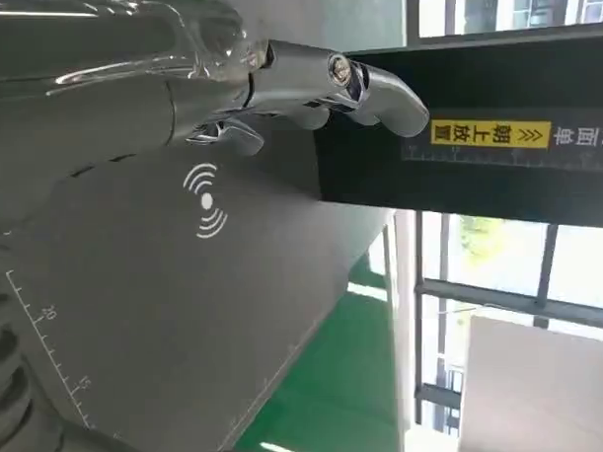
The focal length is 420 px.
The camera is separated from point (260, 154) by 368mm.
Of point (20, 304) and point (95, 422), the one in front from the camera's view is point (20, 304).
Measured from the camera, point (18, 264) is 195mm away.
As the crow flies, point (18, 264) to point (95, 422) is 103mm.
